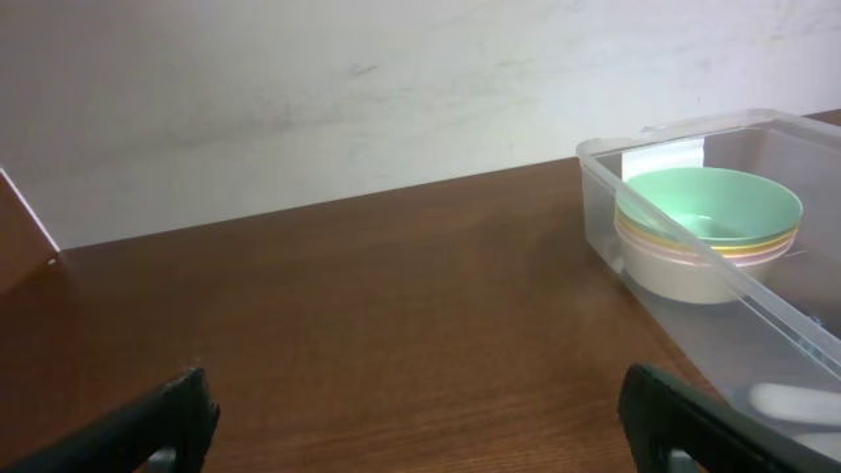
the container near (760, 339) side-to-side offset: right by 16.7cm
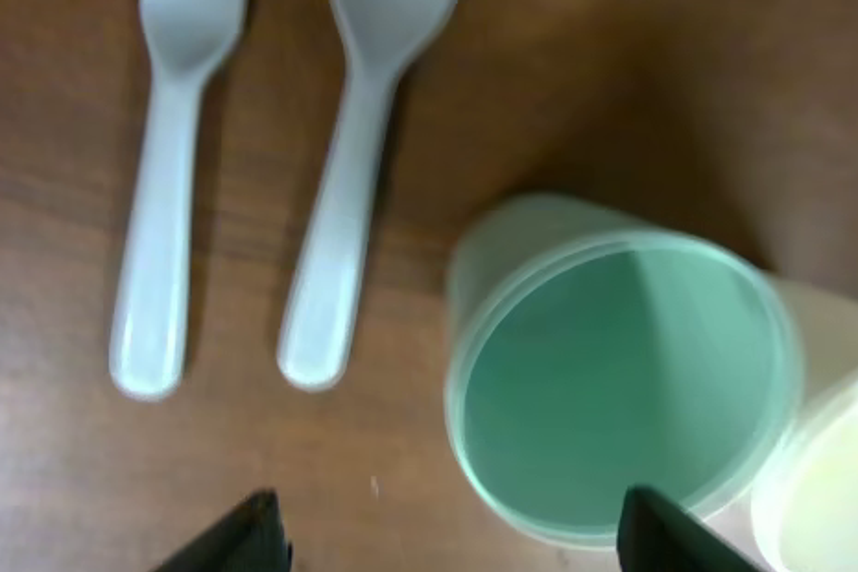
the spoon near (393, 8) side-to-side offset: left by 1.8cm
